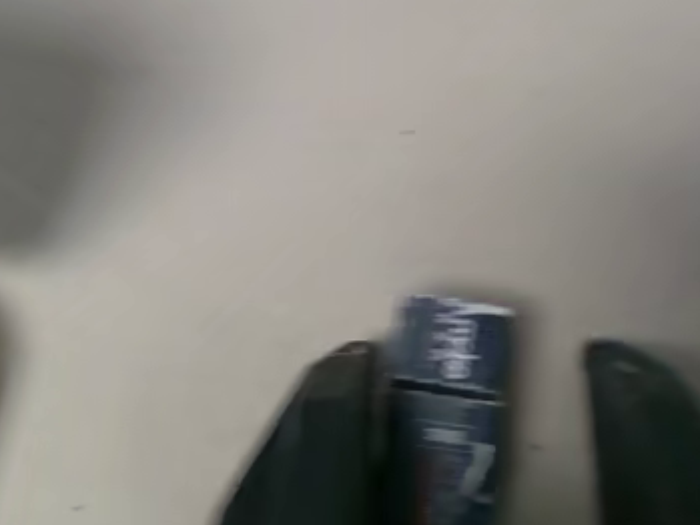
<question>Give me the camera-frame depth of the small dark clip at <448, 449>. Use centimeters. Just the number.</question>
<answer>10.8</answer>
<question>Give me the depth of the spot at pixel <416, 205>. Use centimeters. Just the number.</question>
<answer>12.9</answer>
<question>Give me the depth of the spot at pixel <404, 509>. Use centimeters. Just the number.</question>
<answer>10.8</answer>
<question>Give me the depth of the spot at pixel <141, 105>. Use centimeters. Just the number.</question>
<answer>14.3</answer>
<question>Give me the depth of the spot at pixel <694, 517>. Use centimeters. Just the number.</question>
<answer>7.9</answer>
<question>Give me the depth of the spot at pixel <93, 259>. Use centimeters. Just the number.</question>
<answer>13.8</answer>
